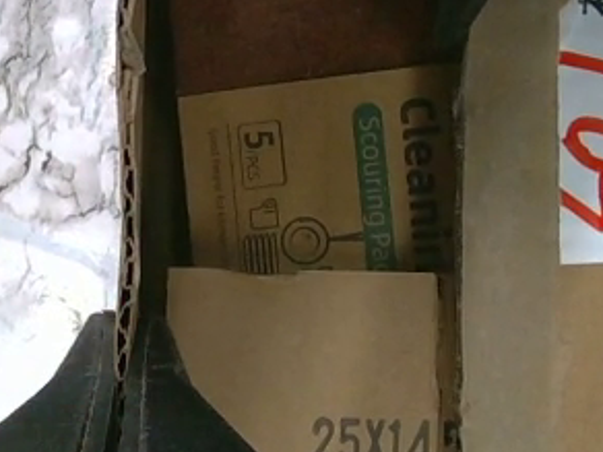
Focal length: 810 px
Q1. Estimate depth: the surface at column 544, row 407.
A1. Depth: 7.7 in.

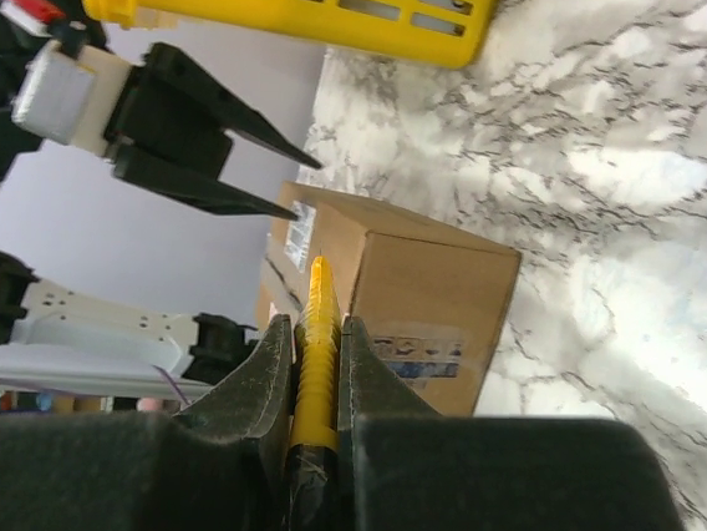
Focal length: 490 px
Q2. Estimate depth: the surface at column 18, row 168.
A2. Depth: 29.9 in.

